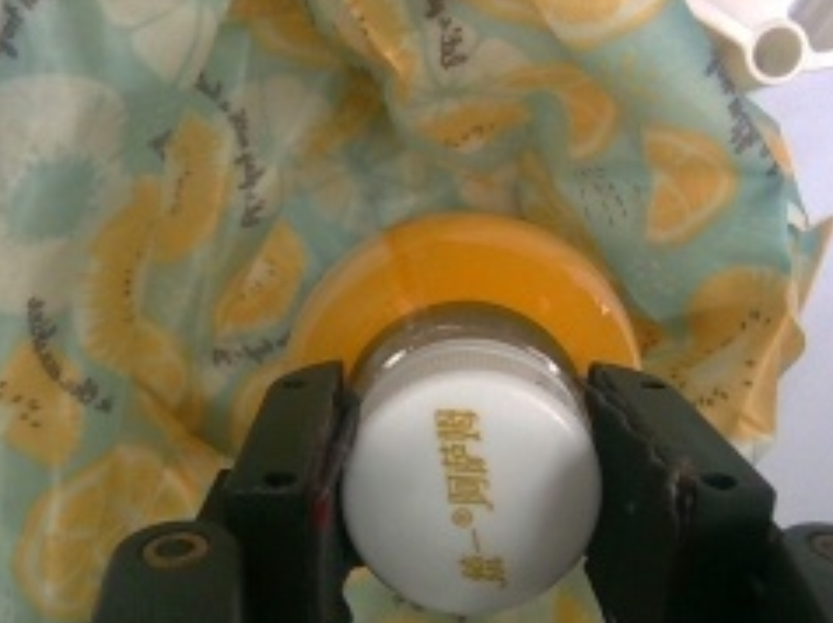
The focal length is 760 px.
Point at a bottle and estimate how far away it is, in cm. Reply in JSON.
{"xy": [463, 313], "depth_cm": 11.3}
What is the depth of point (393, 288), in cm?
12.6
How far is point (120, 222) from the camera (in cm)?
15.7
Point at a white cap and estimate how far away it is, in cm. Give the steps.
Position in the image: (470, 474)
Opposite edges: (472, 341), (472, 614)
Apparent size = 614 - 341 = 273 px
Physical size ≈ 3.5 cm
Depth = focal length × physical size / apparent size = 760 × 3.5 / 273 = 9.7 cm
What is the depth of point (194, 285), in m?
0.238
